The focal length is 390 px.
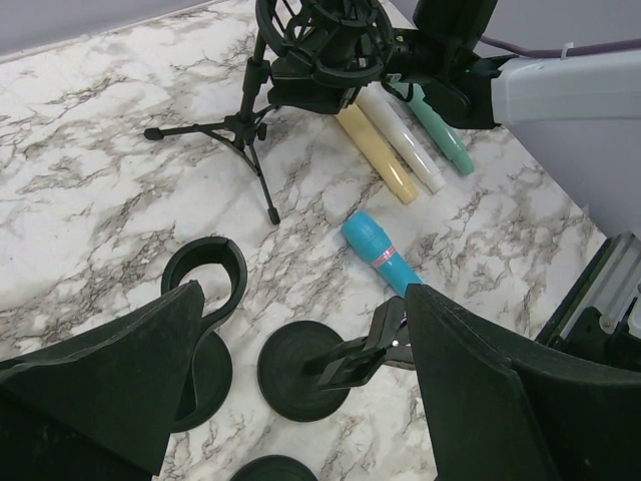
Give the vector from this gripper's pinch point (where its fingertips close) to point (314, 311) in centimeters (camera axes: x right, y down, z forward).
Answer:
(-0.4, 6.1, 32.6)

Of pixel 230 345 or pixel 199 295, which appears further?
pixel 230 345

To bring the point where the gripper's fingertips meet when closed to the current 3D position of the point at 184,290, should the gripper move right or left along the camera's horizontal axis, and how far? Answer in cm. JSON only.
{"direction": "left", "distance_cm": 4.0}

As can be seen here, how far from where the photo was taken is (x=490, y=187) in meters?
0.650

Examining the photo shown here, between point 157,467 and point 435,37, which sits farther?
point 435,37

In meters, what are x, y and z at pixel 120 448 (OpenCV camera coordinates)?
(-0.045, 0.045, 0.087)

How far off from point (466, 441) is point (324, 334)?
1.220ft

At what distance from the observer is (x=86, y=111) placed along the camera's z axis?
47.9cm

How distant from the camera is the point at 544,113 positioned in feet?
1.210

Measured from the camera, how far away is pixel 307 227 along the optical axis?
515mm

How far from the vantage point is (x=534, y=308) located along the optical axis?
58.5 centimetres

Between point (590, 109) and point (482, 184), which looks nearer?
point (590, 109)

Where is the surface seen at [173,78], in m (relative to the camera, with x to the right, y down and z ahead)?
(-0.206, -0.229, 0.535)

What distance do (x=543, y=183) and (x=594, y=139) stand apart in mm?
105

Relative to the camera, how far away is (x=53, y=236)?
41.5 centimetres

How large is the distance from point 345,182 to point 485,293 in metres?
0.258

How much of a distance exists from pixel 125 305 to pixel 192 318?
32.3cm

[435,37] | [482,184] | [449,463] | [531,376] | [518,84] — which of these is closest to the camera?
[531,376]

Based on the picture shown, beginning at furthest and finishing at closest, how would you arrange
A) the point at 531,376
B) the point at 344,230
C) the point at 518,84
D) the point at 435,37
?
the point at 344,230 > the point at 435,37 > the point at 518,84 > the point at 531,376

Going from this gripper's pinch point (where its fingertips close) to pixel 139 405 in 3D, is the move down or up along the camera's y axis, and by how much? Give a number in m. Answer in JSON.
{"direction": "down", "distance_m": 0.021}

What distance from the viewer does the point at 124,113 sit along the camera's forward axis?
494mm

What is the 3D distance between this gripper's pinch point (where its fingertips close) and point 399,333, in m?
0.123

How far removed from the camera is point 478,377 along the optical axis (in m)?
0.084

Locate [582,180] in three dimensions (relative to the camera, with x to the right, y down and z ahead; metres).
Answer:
(0.480, -0.119, 0.718)

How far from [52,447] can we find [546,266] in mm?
691

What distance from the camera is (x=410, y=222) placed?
571 mm

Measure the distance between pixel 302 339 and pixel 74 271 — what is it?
254 millimetres
